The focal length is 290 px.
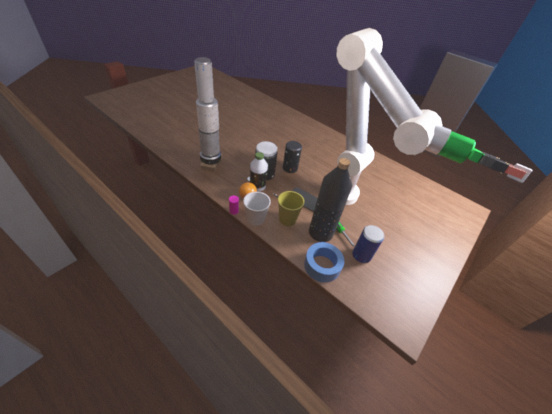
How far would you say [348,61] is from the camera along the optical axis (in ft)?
2.678

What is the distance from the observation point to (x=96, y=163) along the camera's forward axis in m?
2.304

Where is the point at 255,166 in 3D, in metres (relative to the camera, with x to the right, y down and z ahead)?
(-0.073, -0.146, 1.049)

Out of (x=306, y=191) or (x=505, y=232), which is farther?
(x=505, y=232)

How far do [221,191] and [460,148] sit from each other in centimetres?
77.5

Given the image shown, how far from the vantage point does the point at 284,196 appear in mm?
1005

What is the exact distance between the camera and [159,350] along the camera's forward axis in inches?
56.18

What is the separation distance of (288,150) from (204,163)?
343 mm

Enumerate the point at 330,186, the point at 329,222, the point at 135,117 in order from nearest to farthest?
1. the point at 330,186
2. the point at 329,222
3. the point at 135,117

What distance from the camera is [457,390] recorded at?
4.696ft

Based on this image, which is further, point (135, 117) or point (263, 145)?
point (135, 117)

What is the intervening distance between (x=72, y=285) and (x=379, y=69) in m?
1.819

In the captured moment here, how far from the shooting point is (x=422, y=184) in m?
1.253

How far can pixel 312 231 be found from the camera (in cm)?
98.0

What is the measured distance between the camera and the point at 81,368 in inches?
52.93

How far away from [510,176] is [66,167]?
105.1cm

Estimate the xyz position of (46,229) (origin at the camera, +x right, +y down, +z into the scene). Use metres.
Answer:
(-1.162, 0.114, 1.471)

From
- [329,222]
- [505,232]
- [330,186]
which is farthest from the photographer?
[505,232]

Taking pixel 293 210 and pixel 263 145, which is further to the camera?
pixel 263 145

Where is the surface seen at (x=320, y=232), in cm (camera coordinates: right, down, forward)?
(14.6, 8.5, 95.4)

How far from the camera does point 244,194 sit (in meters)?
1.053

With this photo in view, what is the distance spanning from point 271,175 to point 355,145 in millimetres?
352
